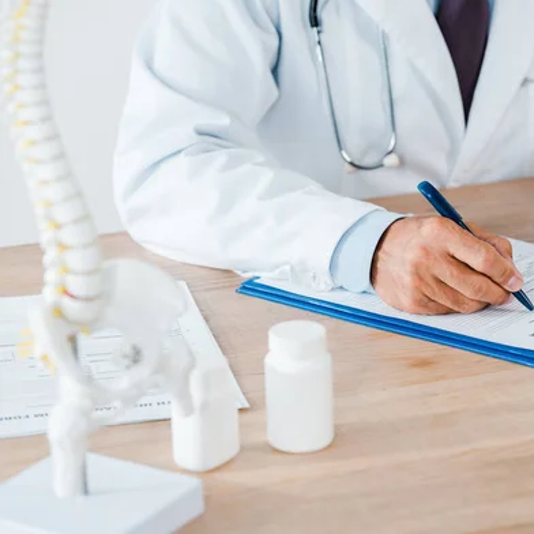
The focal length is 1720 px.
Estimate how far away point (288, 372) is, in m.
1.164
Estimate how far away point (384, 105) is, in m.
1.816
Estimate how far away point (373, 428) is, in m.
1.218
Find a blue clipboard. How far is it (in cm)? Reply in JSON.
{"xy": [457, 339], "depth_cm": 134.3}
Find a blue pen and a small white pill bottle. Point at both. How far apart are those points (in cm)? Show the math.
Blue pen: pixel (459, 222), depth: about 143.7 cm
Small white pill bottle: pixel (299, 387), depth: about 116.6 cm
Offset in the image plane: about 16.6 cm
Depth offset = 143.7 - 116.6 = 27.1 cm
Total distance = sqrt(offset in the image plane^2 + depth offset^2) = sqrt(16.6^2 + 27.1^2) = 31.8 cm
